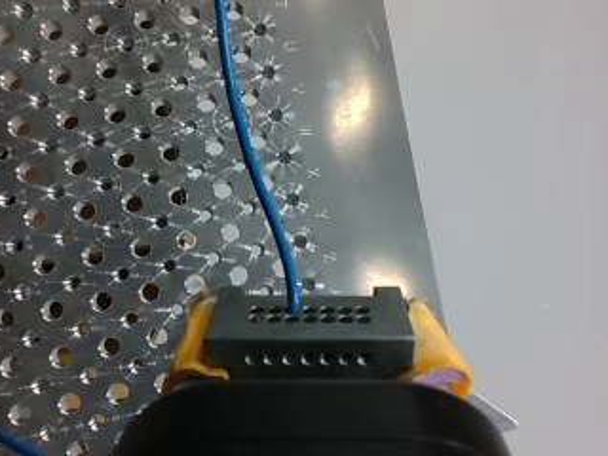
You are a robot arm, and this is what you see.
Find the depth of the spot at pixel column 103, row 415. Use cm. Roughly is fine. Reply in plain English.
Along the camera's viewing axis, the spot at pixel column 103, row 415 is 24 centimeters out.
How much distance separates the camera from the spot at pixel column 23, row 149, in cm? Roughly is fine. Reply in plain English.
From the lens, the spot at pixel column 23, row 149 is about 25 centimeters away.
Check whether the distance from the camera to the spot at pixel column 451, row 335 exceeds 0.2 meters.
Yes.
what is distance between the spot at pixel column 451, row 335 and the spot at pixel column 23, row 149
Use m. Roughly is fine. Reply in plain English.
The 3D distance between the spot at pixel column 451, row 335 and the spot at pixel column 23, row 149 comes to 0.21 meters.
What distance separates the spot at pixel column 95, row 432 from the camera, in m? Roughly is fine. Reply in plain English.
From the viewpoint of this photo, the spot at pixel column 95, row 432 is 0.24 meters away.
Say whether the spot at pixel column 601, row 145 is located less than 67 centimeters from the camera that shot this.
Yes.
